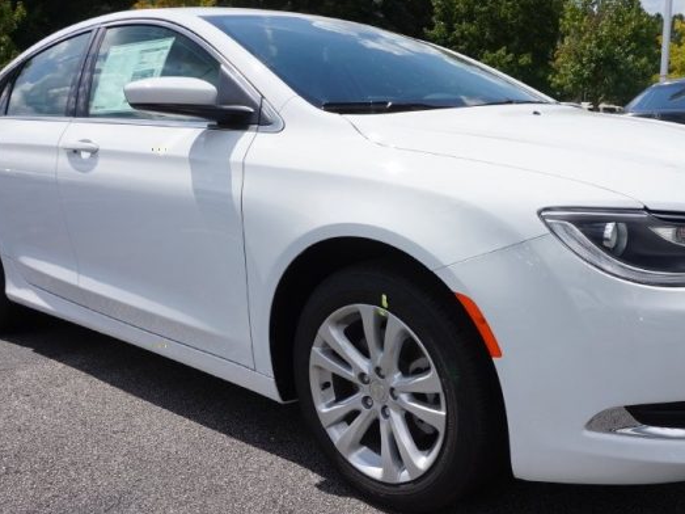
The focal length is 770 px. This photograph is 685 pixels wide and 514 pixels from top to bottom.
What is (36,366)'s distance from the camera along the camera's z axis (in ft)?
13.2

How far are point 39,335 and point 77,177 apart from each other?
1553 millimetres

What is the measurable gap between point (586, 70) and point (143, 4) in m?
16.7

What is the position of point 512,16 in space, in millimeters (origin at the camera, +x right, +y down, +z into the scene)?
(7257, -10225, 32527)

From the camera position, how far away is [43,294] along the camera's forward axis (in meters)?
3.91

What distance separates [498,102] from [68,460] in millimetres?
2171

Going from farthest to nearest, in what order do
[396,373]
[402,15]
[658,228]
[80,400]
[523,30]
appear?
[402,15] > [523,30] > [80,400] > [396,373] > [658,228]

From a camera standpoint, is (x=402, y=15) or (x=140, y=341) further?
(x=402, y=15)

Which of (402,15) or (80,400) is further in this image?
(402,15)

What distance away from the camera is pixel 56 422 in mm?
3295

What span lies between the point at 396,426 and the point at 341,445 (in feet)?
0.85

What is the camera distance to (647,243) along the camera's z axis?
1874 mm

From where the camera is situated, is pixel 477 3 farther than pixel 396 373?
Yes

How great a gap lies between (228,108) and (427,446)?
1.32 meters

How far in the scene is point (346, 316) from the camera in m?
2.44

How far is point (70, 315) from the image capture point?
3725 millimetres

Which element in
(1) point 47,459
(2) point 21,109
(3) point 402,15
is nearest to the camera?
(1) point 47,459

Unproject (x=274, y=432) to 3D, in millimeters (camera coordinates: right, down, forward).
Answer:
(-270, 701, 3102)

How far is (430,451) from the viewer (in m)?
2.30

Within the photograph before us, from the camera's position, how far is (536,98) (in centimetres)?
347

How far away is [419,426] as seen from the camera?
2.36m

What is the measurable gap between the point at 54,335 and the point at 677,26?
90.6ft

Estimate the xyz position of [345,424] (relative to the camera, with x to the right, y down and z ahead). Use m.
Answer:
(0.01, 0.56, 2.56)
